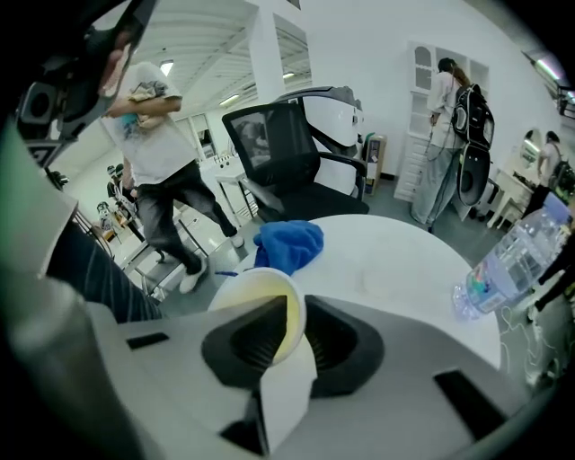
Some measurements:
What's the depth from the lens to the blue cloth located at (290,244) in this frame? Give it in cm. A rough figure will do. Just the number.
22
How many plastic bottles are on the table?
One bottle
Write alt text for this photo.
A gripper's view of a round table with several items on it, in a bright room with people in the background.
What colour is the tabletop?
The tabletop is white.
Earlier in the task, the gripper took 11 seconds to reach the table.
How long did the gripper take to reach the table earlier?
It took 11 seconds to reach the table.
